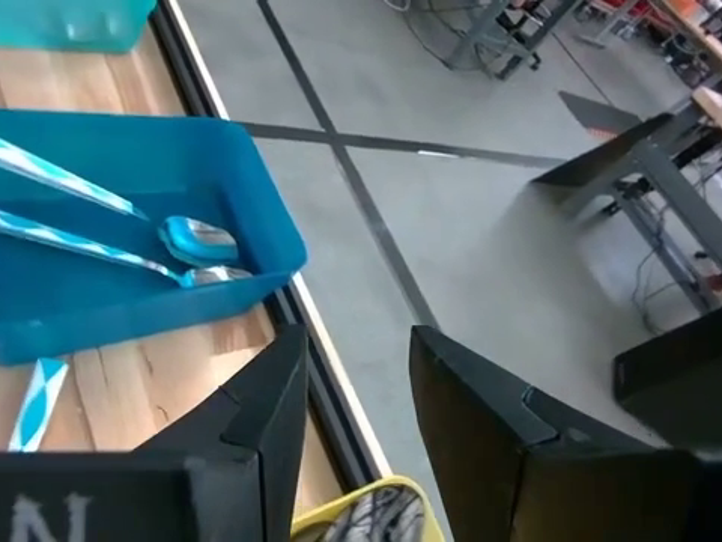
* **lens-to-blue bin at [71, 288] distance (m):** 0.28
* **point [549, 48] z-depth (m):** 4.53
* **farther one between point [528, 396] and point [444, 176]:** point [444, 176]
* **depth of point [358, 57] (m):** 2.55
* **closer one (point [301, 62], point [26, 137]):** point [26, 137]
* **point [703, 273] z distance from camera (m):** 2.72
